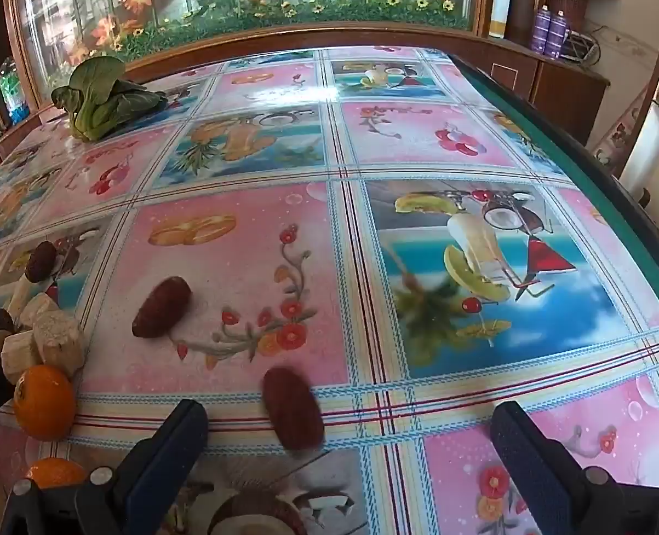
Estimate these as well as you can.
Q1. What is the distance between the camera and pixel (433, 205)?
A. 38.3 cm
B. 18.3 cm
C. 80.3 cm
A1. B

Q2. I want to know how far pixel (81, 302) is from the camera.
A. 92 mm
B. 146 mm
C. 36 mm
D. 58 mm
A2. B

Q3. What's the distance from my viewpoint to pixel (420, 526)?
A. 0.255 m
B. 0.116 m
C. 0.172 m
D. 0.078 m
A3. D

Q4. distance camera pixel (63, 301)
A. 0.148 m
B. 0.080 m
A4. A

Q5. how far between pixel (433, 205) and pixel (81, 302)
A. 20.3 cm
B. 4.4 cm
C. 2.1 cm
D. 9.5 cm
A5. A

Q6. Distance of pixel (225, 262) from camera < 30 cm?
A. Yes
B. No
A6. A

